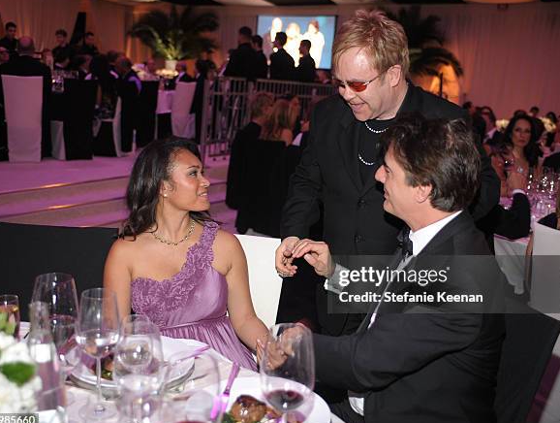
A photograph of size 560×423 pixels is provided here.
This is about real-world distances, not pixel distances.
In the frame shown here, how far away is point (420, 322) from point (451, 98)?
16.4 meters

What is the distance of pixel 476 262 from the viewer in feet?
5.41

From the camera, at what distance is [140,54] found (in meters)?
21.5

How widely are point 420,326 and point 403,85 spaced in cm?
118

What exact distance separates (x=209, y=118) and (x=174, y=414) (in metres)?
7.92

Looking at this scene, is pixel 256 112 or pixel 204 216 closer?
pixel 204 216

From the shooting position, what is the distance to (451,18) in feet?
55.0

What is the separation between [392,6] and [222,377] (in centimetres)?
1693

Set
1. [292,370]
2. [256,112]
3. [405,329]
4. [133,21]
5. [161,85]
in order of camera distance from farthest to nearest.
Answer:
[133,21]
[161,85]
[256,112]
[405,329]
[292,370]

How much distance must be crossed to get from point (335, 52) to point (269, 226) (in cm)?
403

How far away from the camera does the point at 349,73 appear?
230 centimetres

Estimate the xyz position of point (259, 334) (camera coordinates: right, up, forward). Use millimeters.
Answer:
(-79, -462, 2375)

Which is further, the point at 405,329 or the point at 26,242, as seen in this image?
the point at 26,242

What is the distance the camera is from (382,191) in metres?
2.54

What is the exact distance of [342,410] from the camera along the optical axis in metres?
2.02

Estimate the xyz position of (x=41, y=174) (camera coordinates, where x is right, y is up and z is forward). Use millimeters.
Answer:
(-2610, 408, 6866)

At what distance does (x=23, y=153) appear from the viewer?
7.42 m

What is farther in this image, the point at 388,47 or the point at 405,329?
the point at 388,47

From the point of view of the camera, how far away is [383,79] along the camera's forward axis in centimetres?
233

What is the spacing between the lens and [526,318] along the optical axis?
1865mm

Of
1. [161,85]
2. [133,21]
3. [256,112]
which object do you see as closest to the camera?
[256,112]

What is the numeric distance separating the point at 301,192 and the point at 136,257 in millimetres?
810

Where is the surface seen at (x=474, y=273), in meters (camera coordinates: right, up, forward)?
(0.50, -0.16, 1.62)
